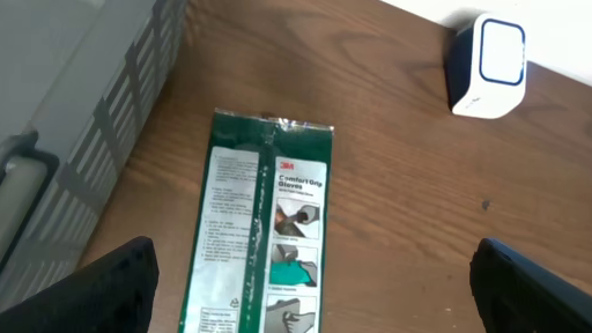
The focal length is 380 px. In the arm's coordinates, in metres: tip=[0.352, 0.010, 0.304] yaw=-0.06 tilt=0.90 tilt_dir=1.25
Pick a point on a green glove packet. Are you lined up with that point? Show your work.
Green glove packet: at (268, 229)
Going straight down, the gripper lands at: (211, 278)
Gap right in the picture: about 0.055 m
Gap up in the picture: about 0.050 m
Picture right, in the arm's axes = (cos(yaw), sin(yaw)) = (cos(-0.06), sin(-0.06)) = (0.998, -0.060)
Picture up, in the arm's axes = (-sin(yaw), cos(yaw)) = (0.060, 0.998)
Move = gap right * picture right + gap up * picture up = 0.055 * (0.998, -0.060) + 0.050 * (0.060, 0.998) = (0.058, 0.047) m
Target = tip + move = (0.352, 0.010) + (0.058, 0.047) = (0.410, 0.057) m
Length of the move = sqrt(0.058^2 + 0.047^2) = 0.075 m
Lined up (within 0.02 m)? 0.075 >= 0.02, so no
